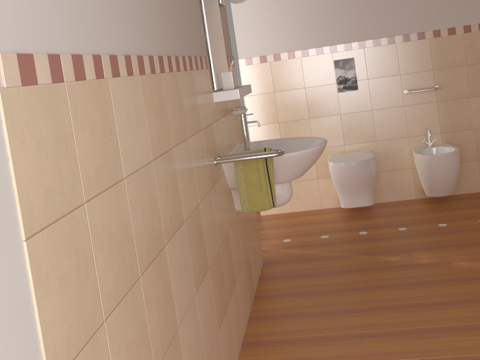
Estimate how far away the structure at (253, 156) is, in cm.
281.8
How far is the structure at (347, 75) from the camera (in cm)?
500.9
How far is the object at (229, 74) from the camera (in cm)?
310.1
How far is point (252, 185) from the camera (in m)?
2.840
